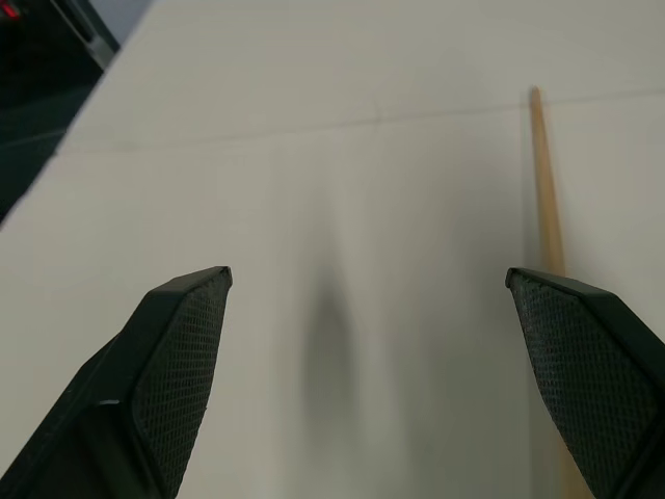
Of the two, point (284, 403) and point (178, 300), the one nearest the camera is point (178, 300).
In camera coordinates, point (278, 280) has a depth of 16.6 centimeters.
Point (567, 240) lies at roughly 14.8 centimeters from the camera.
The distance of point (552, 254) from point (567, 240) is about 0.8 centimeters.
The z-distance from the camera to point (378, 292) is 15.4 centimeters.
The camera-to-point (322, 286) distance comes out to 16.1 centimeters.
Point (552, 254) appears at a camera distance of 14.6 centimeters.
